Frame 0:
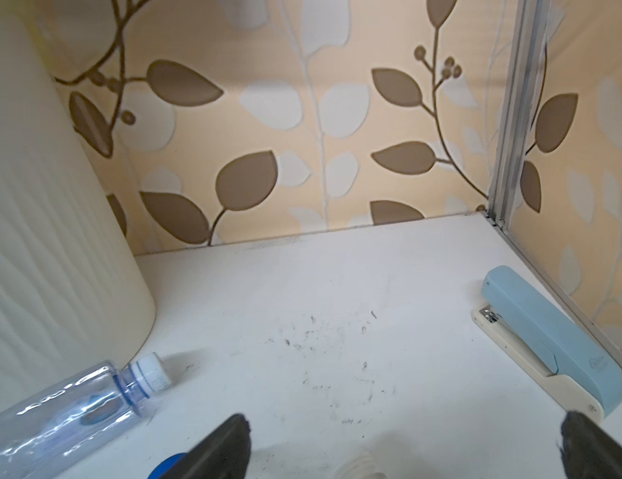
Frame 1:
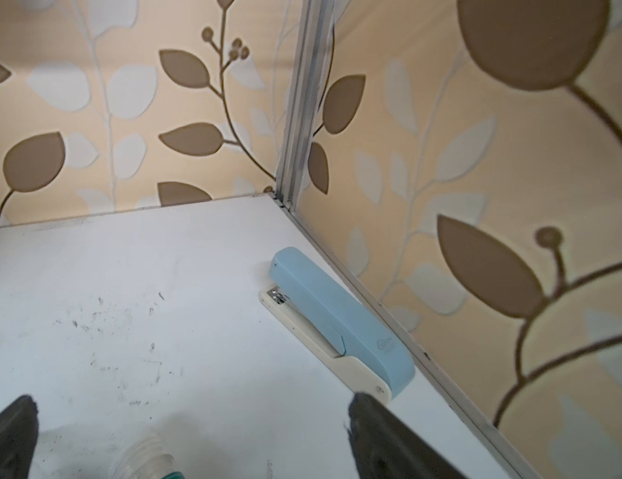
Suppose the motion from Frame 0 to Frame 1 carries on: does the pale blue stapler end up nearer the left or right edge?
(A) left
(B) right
A
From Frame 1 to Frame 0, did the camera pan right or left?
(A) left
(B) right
A
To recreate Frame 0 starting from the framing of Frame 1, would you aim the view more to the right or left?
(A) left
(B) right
A
